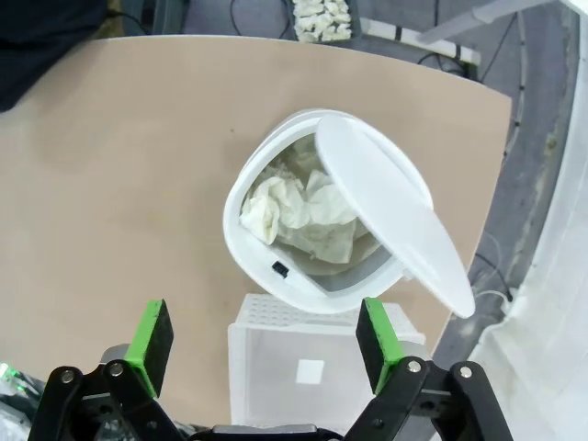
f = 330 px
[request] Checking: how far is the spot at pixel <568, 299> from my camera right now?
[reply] 100.4 cm
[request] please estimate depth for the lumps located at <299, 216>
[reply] 24.4 cm
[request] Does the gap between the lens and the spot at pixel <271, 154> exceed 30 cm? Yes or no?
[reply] no
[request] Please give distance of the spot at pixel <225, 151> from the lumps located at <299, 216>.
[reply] 13.2 cm
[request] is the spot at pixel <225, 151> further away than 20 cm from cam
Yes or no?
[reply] yes
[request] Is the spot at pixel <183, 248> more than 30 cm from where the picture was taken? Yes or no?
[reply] yes
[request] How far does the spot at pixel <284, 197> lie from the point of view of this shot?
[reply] 23.4 cm
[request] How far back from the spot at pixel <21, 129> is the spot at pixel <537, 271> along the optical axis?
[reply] 92.3 cm
